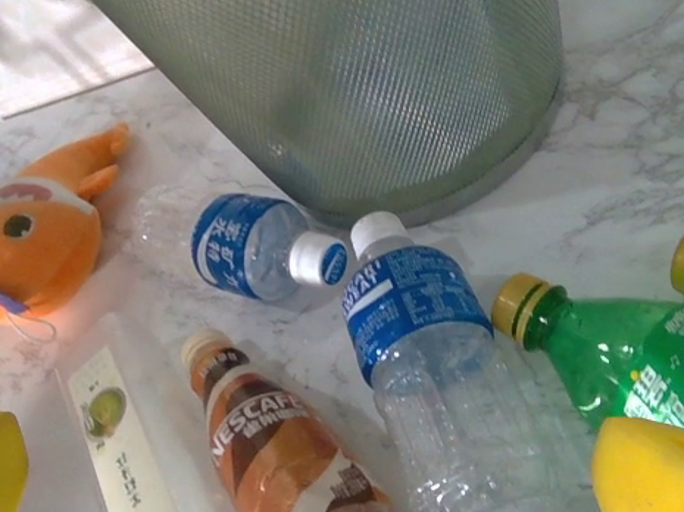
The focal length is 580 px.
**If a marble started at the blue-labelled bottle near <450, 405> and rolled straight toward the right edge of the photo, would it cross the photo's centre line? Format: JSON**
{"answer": "no"}

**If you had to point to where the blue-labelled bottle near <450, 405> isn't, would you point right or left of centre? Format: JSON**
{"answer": "left"}

